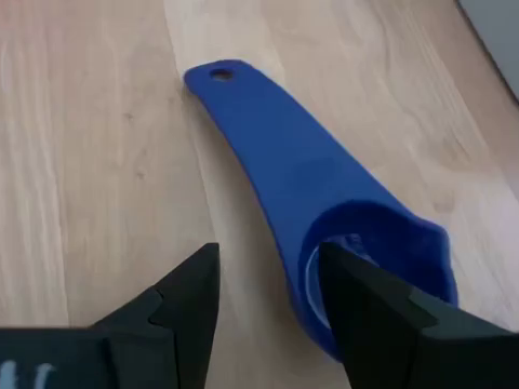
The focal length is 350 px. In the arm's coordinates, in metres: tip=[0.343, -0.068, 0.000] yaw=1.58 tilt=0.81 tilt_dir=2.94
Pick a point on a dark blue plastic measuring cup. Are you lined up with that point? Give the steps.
Dark blue plastic measuring cup: pixel (341, 233)
Going straight down, the gripper lands at: (260, 263)
Offset right in the picture ≈ 0.026 m
Offset up in the picture ≈ 0.009 m
Picture right, in the arm's axes = (cos(yaw), sin(yaw)) = (cos(1.58), sin(1.58)) = (-0.009, 1.000)
Picture up, in the arm's axes = (-sin(yaw), cos(yaw)) = (-1.000, -0.009)
Move = offset right × picture right + offset up × picture up = 0.026 × (-0.009, 1.000) + 0.009 × (-1.000, -0.009) = (-0.009, 0.026) m
New position = tip + move = (0.343, -0.068) + (-0.009, 0.026) = (0.334, -0.042) m
Length of the move = √((-0.009)² + 0.026²) = 0.028 m
Lined up (within 0.02 m)? 0.028 ≥ 0.02, so no
